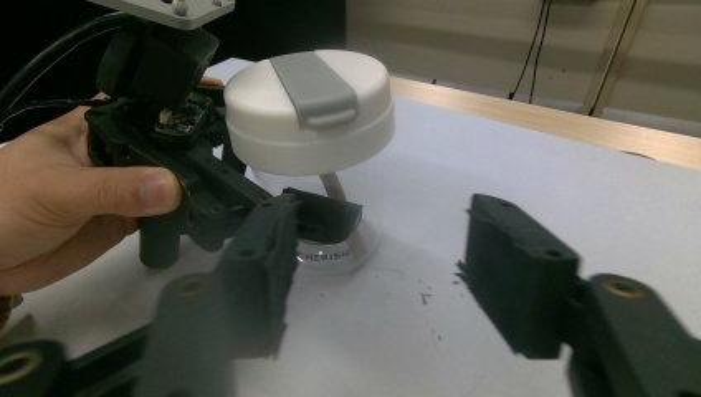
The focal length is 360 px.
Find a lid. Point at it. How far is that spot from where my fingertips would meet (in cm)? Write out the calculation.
Where the fingertips would meet: at (378, 219), depth ≈ 11.2 cm
Lid: at (309, 106), depth ≈ 13.9 cm
Ahead = object depth - fingertip depth = 13.9 - 11.2 = 2.7 cm
Right of the fingertips ≈ -2.4 cm
Down from the fingertips ≈ -4.2 cm
Straight-line distance = √(ahead² + right² + down²) = √(2.7² + (-2.4)² + (-4.2)²) = 5.5 cm
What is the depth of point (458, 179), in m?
0.29
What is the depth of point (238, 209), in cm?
14.9
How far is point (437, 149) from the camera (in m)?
0.32
